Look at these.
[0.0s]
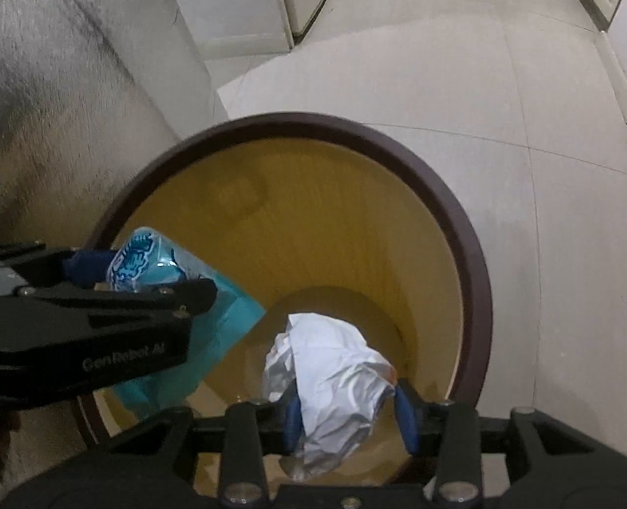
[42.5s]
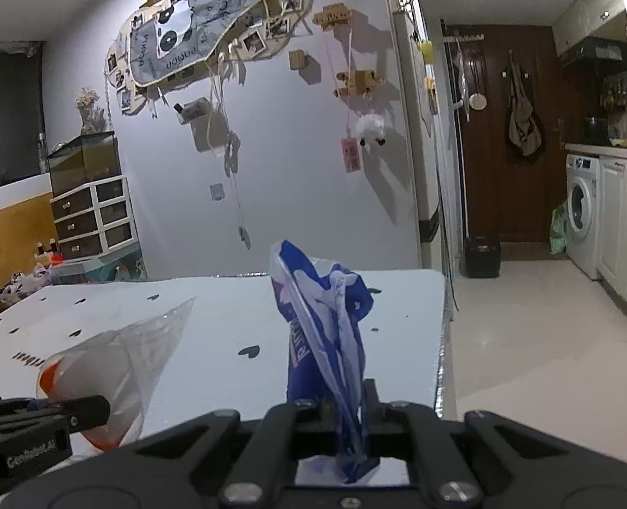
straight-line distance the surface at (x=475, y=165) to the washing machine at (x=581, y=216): 991 millimeters
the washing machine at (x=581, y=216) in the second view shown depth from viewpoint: 2086 millimeters
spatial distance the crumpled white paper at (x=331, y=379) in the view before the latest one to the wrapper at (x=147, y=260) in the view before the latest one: 122 millimeters
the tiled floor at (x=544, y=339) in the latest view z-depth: 1505 millimeters
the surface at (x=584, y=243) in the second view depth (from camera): 2062 millimeters
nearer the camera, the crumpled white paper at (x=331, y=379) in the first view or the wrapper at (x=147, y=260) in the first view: The crumpled white paper
